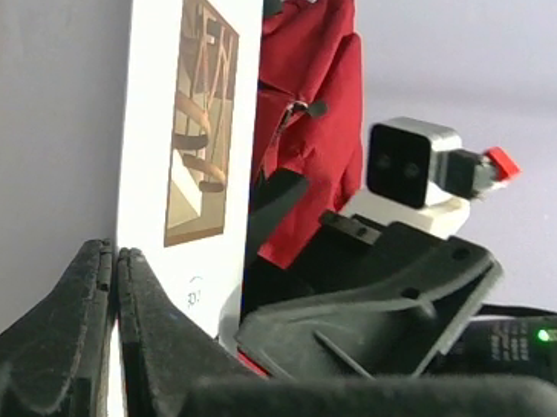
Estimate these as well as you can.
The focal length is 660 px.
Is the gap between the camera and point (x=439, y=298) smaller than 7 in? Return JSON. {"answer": false}
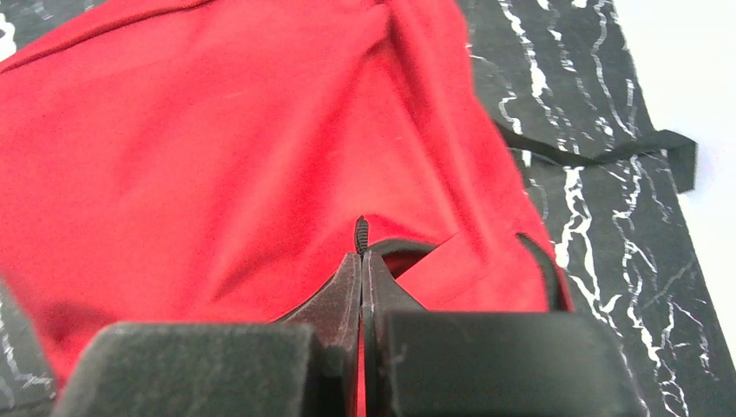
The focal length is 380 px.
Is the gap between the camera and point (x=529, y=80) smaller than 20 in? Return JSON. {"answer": true}
